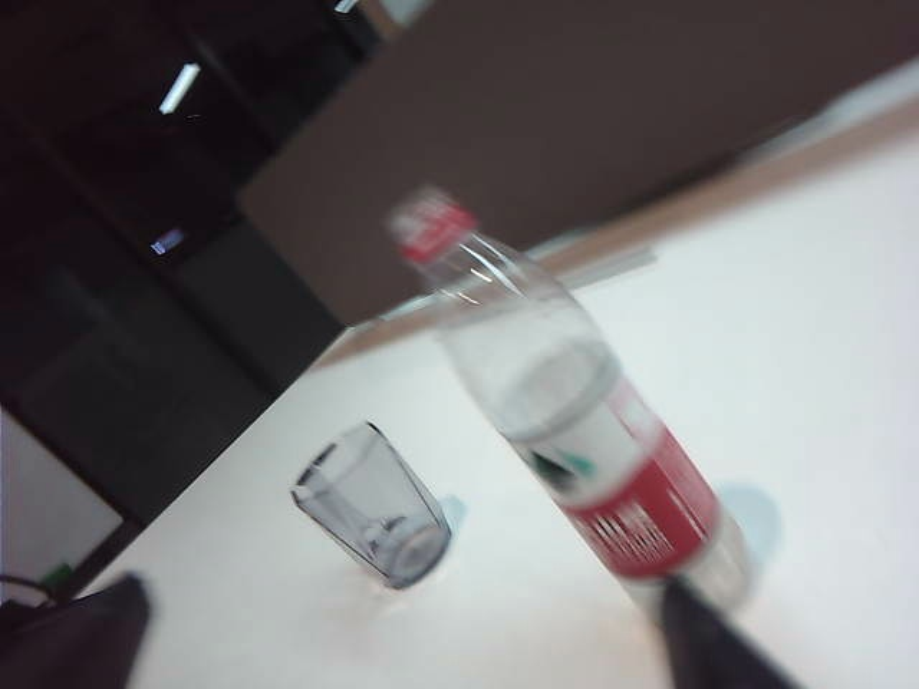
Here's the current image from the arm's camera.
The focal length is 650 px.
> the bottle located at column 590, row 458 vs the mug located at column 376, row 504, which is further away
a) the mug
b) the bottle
a)
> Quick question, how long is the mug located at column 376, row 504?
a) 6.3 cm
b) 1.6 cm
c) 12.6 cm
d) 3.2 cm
c)
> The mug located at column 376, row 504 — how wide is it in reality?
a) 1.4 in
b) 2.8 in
b)
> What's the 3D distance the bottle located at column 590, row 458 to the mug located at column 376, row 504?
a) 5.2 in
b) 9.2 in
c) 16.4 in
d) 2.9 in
b)
